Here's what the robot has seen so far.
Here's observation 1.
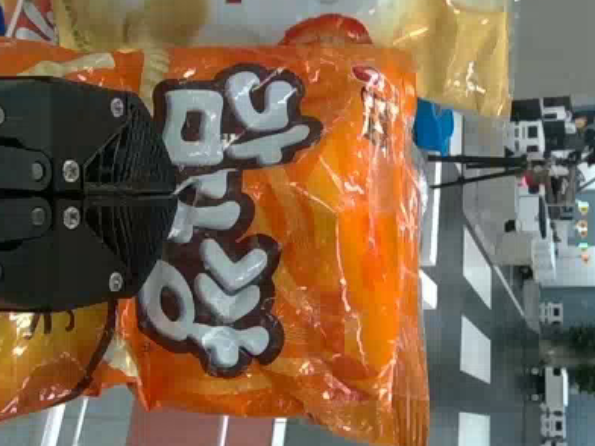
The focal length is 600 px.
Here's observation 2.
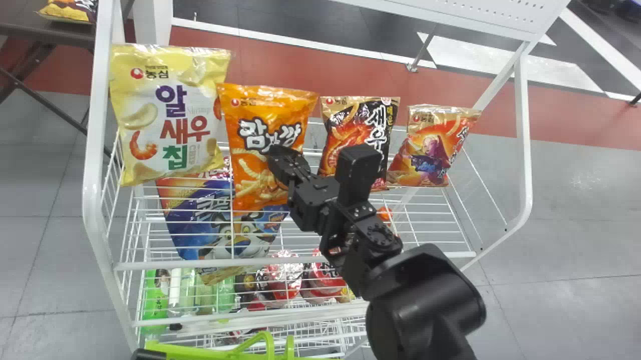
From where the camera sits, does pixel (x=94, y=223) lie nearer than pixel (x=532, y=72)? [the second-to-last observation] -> Yes.
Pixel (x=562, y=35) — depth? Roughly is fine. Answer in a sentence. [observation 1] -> It's 1822 mm away.
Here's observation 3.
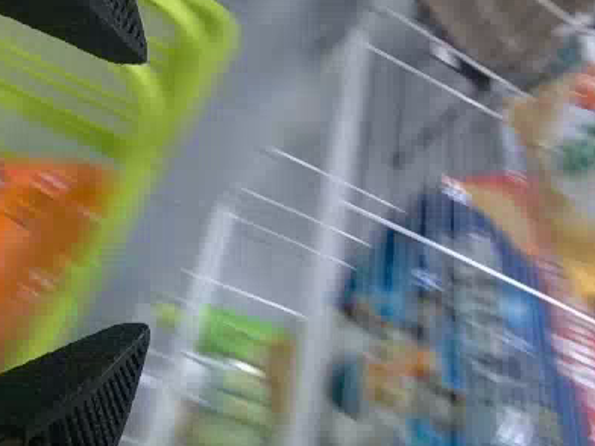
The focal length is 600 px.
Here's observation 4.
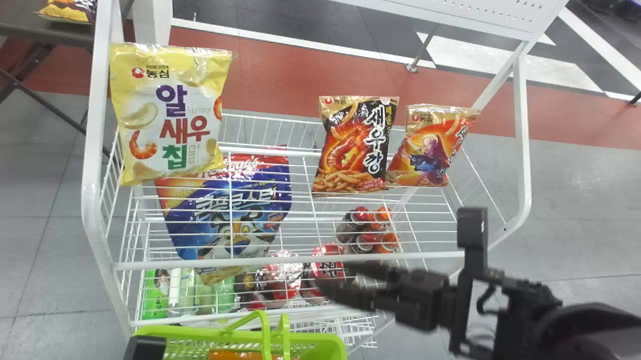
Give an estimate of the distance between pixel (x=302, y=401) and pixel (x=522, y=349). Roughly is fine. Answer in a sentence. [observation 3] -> That's roughly 208 mm.
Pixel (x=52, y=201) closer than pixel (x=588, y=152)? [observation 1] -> Yes.
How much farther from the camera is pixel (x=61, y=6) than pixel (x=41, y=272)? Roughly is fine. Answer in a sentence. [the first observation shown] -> It's 170 mm deeper.
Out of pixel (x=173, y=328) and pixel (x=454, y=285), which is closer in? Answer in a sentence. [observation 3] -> Pixel (x=454, y=285) is in front.
